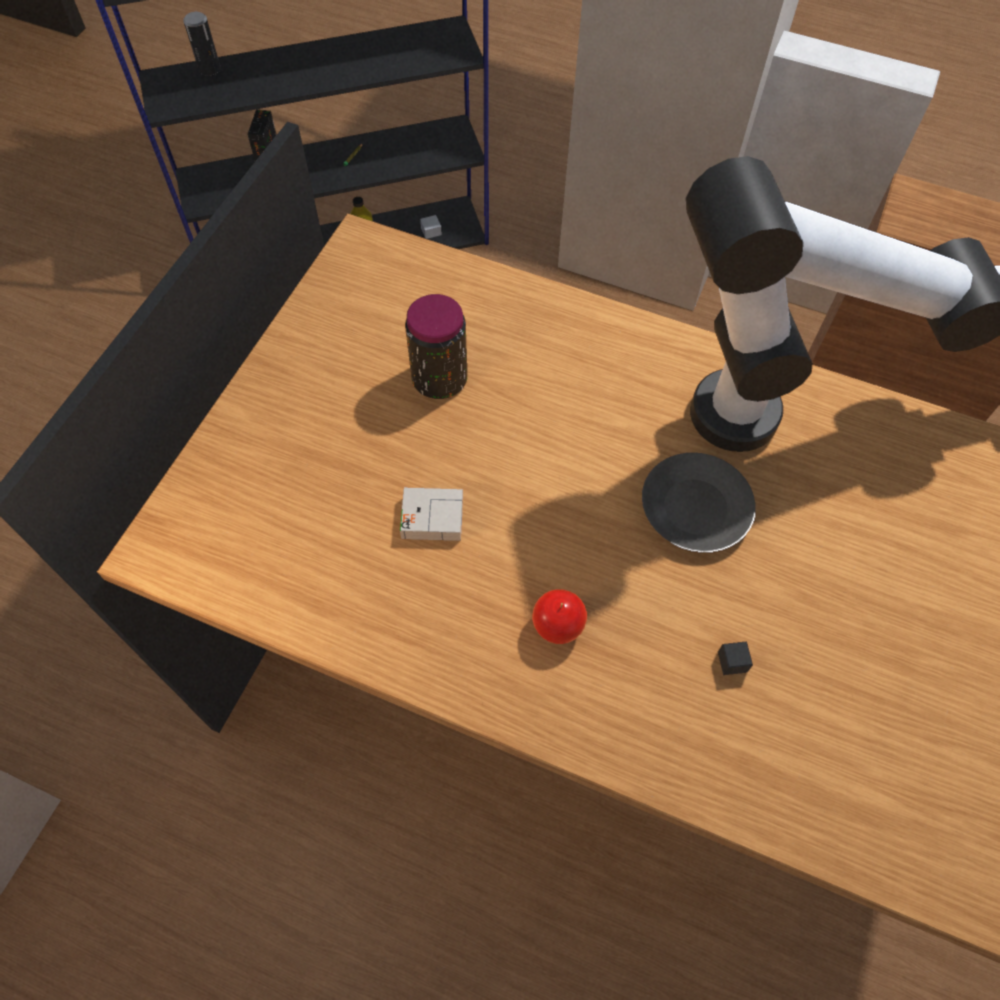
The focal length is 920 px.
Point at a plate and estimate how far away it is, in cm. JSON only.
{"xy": [698, 502], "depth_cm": 131.2}
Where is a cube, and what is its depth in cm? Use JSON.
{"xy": [735, 658], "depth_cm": 117.1}
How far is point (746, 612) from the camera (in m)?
1.236
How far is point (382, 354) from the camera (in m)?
1.438
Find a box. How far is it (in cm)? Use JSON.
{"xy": [432, 514], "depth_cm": 127.3}
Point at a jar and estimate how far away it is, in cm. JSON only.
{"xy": [437, 346], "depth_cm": 128.4}
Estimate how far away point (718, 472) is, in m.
1.325
